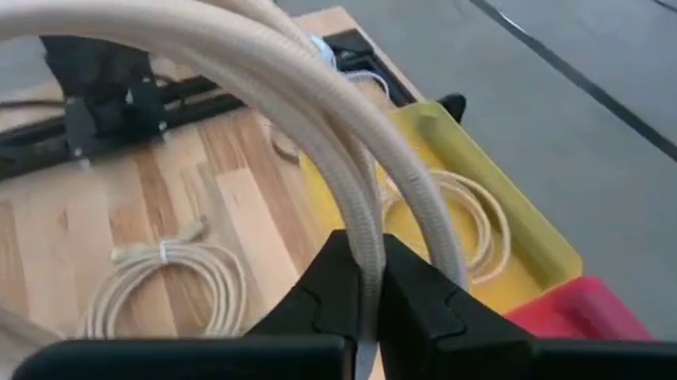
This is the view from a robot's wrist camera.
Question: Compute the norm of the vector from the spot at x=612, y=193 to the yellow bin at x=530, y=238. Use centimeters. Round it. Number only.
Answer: 141

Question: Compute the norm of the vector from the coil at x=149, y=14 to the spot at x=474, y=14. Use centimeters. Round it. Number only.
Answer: 252

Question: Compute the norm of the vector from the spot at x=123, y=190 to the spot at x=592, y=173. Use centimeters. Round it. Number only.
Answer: 166

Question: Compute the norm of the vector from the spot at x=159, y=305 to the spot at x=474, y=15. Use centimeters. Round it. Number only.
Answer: 230

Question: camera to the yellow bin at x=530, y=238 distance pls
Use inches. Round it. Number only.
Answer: 18

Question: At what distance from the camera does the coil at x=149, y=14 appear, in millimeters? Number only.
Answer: 69

